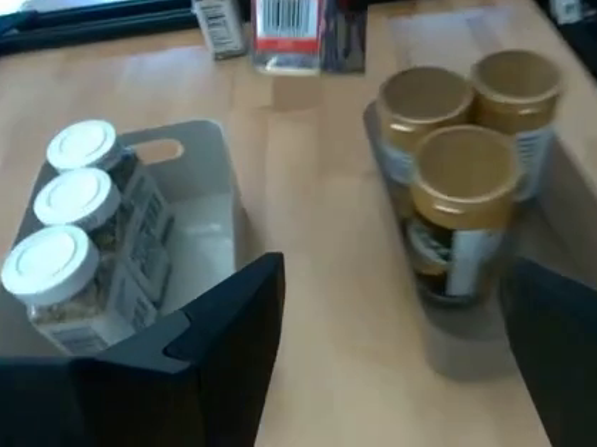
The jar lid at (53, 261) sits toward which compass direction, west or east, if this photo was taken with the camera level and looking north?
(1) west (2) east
(1) west
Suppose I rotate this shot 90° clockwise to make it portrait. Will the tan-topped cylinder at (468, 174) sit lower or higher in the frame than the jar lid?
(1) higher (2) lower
(2) lower
